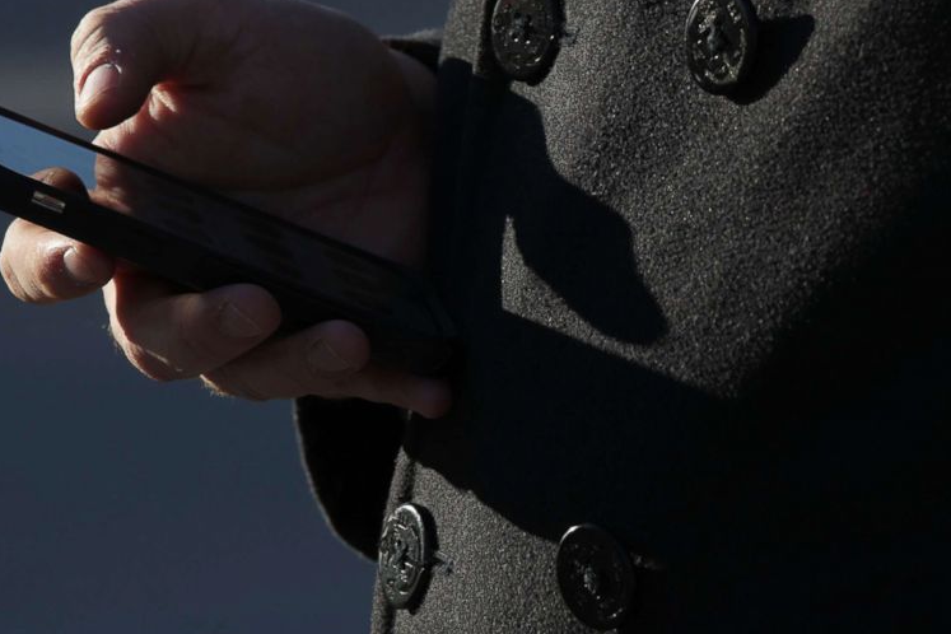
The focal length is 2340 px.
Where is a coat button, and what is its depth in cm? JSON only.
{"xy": [595, 577], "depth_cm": 58.3}
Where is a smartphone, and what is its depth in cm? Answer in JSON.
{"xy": [191, 233], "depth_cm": 62.9}
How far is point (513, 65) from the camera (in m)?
0.629
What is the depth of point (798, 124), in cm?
55.3
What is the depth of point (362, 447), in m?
0.752
